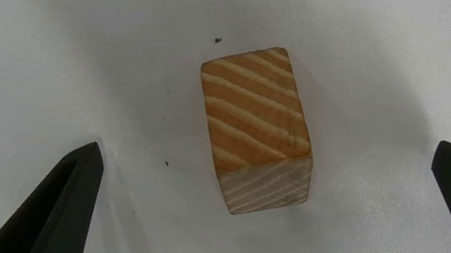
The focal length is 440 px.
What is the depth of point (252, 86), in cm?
11.8
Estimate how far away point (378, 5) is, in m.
0.121
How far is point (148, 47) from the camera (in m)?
0.122
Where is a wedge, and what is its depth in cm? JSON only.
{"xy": [258, 129], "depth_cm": 11.3}
